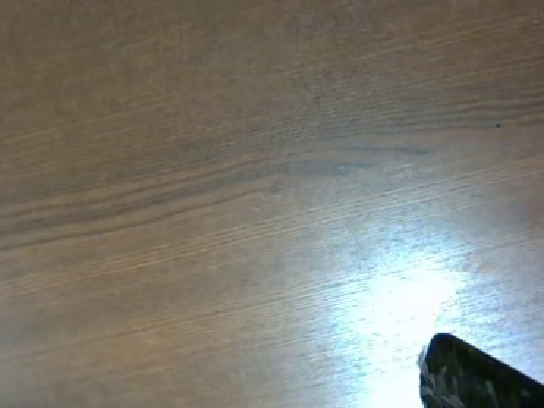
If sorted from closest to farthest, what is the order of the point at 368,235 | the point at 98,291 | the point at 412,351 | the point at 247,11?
the point at 247,11, the point at 98,291, the point at 368,235, the point at 412,351

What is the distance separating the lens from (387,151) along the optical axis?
1.009 feet

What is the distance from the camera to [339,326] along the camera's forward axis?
0.34 metres

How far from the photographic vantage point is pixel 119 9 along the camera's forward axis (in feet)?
0.83

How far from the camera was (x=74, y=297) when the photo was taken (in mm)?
292

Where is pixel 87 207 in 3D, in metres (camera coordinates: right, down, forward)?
(-0.113, 0.002, 0.279)

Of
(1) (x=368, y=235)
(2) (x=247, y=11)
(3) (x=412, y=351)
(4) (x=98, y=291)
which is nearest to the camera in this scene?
(2) (x=247, y=11)

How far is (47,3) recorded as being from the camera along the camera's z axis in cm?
24.4

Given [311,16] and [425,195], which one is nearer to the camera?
[311,16]

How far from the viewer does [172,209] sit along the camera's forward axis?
11.41 inches

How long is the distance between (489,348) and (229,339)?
7.17 inches

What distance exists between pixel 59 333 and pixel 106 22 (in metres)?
0.20

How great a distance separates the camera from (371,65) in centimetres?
29.1

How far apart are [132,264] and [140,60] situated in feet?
0.41

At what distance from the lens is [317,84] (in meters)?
0.29

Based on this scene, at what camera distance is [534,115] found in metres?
0.32

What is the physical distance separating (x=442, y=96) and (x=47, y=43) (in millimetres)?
234

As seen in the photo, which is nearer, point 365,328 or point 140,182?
point 140,182

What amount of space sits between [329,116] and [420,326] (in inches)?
6.28

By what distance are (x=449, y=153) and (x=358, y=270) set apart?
0.303 feet

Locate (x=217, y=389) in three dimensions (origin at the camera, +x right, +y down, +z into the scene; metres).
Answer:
(-0.039, 0.128, 0.331)

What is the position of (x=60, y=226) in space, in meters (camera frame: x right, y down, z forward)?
(-0.131, 0.014, 0.278)
